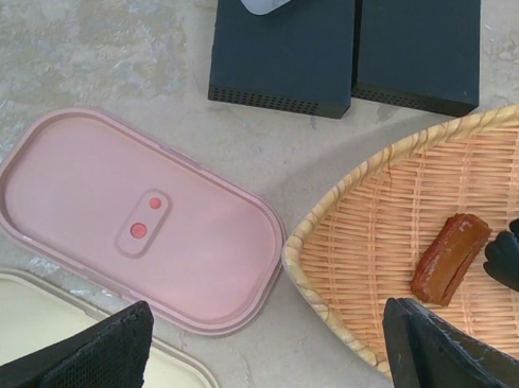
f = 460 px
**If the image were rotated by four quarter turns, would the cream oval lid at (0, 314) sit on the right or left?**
left

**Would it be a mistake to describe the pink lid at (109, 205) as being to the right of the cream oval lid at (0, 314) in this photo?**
no

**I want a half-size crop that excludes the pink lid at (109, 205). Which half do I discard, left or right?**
left

